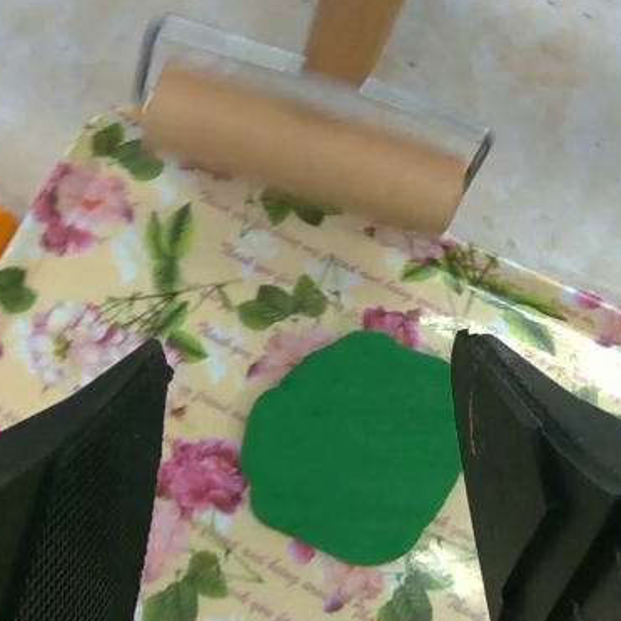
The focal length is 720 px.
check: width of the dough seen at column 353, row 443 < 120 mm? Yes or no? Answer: Yes
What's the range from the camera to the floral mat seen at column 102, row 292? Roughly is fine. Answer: It's 307 mm away.
